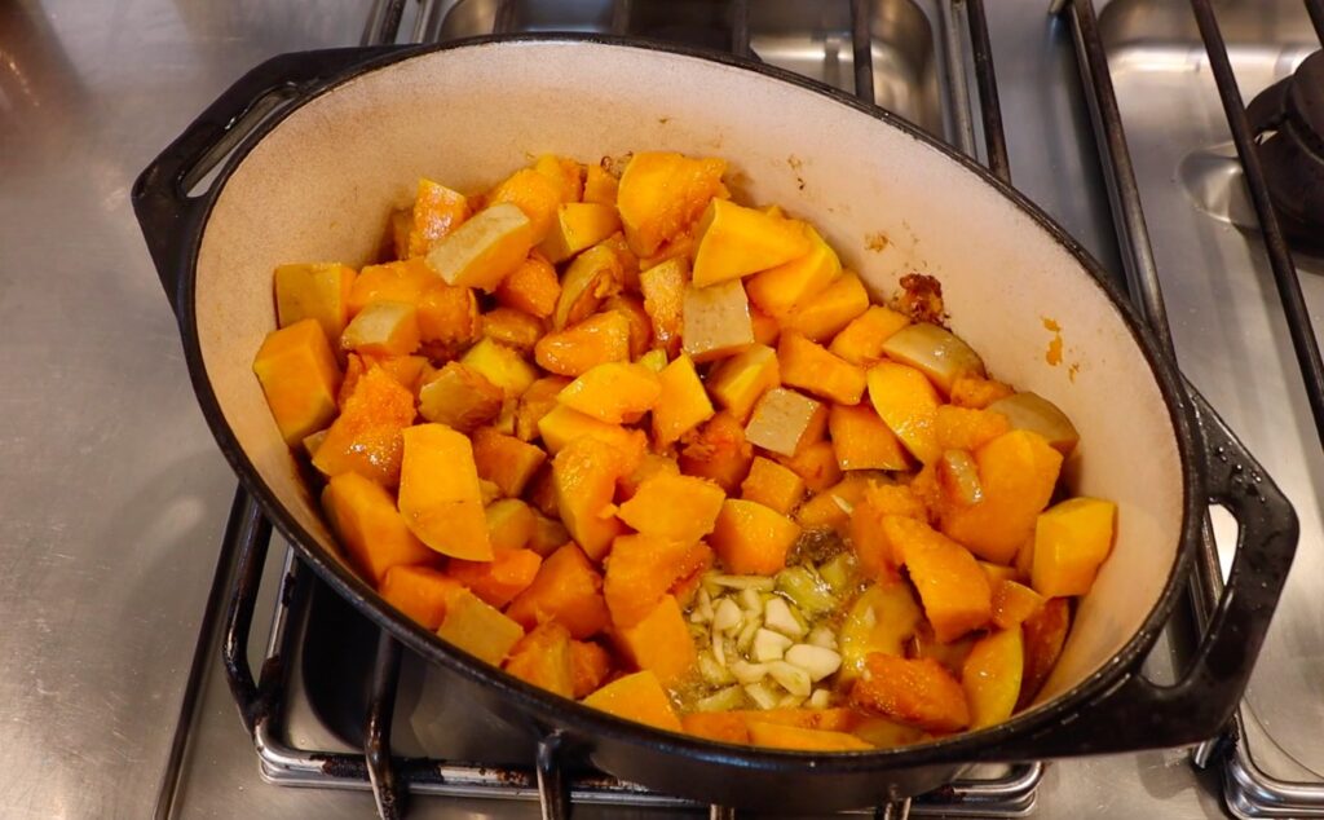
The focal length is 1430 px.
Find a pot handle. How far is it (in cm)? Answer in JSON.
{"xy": [1222, 633], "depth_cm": 39.9}
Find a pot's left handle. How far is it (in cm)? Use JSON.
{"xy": [217, 142], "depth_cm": 49.8}
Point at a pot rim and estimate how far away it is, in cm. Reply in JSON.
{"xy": [645, 732], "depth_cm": 38.7}
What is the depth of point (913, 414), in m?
0.519
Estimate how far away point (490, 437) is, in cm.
50.8
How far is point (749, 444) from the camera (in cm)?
52.2
